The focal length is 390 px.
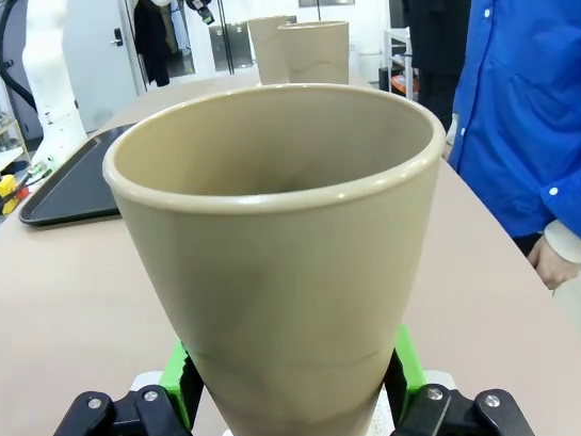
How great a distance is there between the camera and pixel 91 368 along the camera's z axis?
0.233 meters

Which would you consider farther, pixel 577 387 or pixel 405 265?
pixel 577 387

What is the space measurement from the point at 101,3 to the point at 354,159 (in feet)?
14.989

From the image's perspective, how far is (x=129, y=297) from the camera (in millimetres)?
293

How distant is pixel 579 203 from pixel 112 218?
1.938 feet

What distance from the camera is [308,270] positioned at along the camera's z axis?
6.6cm

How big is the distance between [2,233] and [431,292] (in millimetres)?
511

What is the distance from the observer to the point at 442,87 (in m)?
2.178

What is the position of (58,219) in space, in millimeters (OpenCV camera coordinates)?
(-278, -1, 408)

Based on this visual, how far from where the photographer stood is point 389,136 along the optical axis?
10.4 cm

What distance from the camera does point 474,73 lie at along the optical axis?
543 mm

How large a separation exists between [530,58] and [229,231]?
558 mm

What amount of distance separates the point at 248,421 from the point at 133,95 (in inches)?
180.36

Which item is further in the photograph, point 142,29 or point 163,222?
point 142,29

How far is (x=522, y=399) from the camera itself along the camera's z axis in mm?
178

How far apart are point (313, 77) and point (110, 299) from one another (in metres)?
0.325

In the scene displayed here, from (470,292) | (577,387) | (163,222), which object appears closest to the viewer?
(163,222)

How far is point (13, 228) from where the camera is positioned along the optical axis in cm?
42.7

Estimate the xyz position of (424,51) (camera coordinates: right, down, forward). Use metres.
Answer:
(0.825, -1.026, 2.148)

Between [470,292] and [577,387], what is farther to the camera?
[470,292]

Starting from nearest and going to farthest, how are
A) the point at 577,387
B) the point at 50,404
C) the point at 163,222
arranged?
the point at 163,222 < the point at 577,387 < the point at 50,404

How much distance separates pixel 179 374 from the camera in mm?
107

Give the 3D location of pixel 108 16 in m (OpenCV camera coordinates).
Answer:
(-1.985, -2.227, 3.539)
